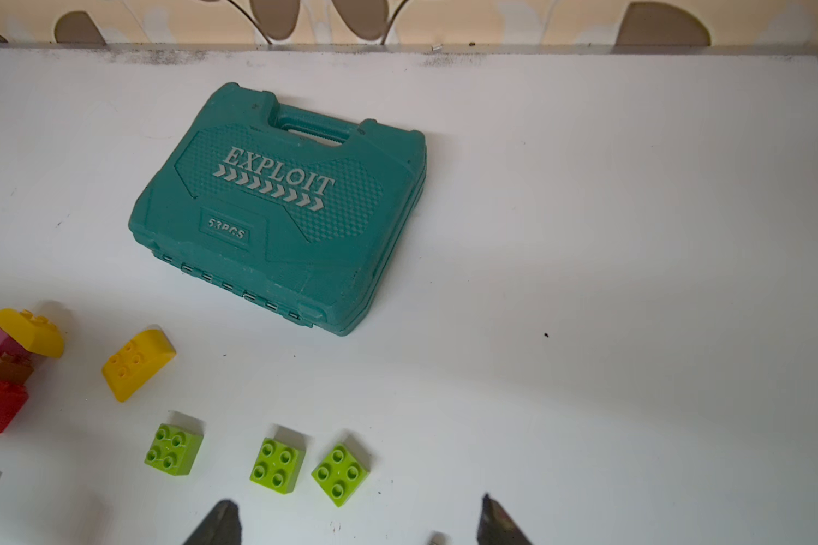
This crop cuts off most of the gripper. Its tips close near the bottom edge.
Question: how far forward along the approach axis is the yellow brick near <143, 356> relative to the finger tips
Answer: 0.223 meters.

Question: How far apart sideways are the gripper tips and the small green brick near <176, 444>, and in what direction?
Answer: About 0.154 meters to the left.

Question: How far sideways must you move the gripper to be aligned with the yellow brick near <143, 356>?
Answer: For the yellow brick near <143, 356>: 0.200 meters to the left.

Question: How far ahead, along the approach direction, is the small green brick near <176, 444> from the gripper fingers?
Answer: 0.166 meters along the approach axis.

